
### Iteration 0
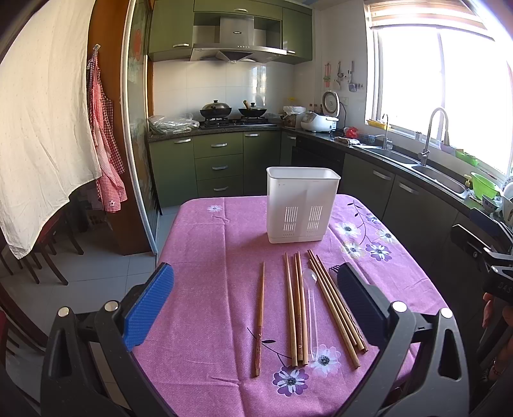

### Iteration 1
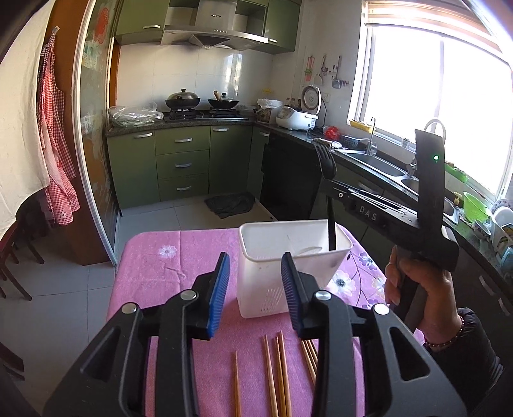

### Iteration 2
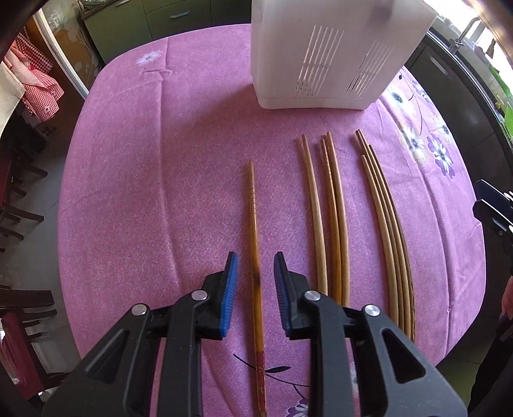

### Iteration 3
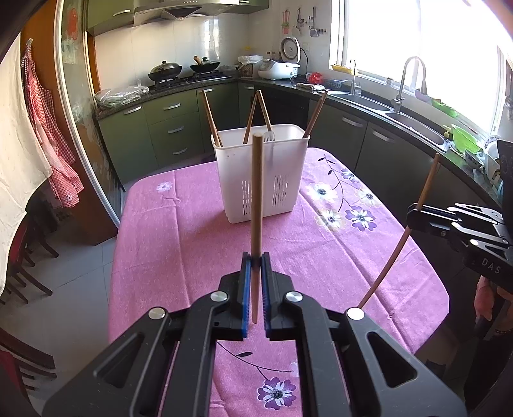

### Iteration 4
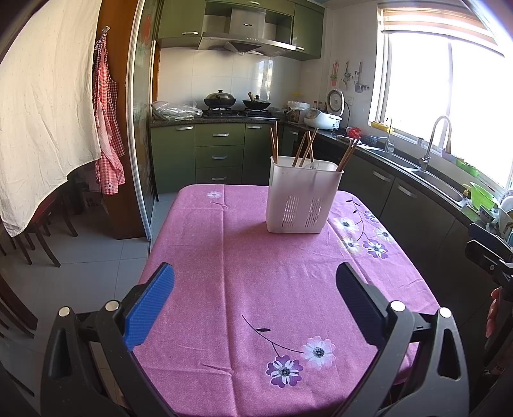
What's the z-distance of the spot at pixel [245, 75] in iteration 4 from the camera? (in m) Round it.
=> 1.90
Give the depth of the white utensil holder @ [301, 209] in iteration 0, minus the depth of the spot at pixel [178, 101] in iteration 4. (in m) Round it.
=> -1.42
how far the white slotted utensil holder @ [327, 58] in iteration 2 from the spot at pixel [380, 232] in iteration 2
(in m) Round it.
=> 0.15
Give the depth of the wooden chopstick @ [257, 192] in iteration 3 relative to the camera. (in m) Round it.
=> 0.10
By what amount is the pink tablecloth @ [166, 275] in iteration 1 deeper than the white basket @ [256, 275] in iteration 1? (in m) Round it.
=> 0.12
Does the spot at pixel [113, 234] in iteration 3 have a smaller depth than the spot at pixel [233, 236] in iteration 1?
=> nope
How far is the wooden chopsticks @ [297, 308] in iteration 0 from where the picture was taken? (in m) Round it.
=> 0.29
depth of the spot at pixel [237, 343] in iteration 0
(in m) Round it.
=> 0.24
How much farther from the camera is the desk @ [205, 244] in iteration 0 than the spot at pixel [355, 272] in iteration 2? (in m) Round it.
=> 0.29
